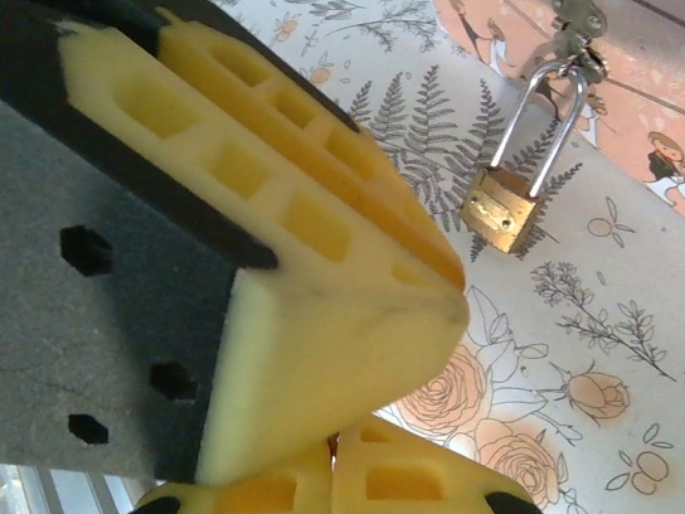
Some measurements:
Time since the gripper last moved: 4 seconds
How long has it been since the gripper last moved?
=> It has been 4 seconds since the gripper last moved.
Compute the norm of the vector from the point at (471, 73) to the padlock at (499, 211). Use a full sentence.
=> The distance separating the point at (471, 73) and the padlock at (499, 211) is roughly 9.4 cm.
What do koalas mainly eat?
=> Eucalyptus leaves
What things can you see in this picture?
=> I can see yellow and black gripper parts, a brass padlock, a metal clasp, and surfaces printed with plants and cartoon figures.
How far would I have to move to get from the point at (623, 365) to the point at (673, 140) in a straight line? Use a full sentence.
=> The vector from the point at (623, 365) to the point at (673, 140) has a length of 7.8 cm.
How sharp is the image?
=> It is a little soft and grainy, though the main shapes are still clear.
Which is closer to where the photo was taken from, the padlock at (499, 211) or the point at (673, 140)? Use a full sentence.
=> Of the padlock at (499, 211) and the point at (673, 140), the camera is closer to the point at (673, 140).
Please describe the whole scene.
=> A gripper with yellow fingers and dark parts fills the left side and bottom of the view. On the right, a brass padlock with a long shackle hangs from a metal clasp. Behind it are a pale surface printed with ferns and flowers and a pink one with cartoon figures.
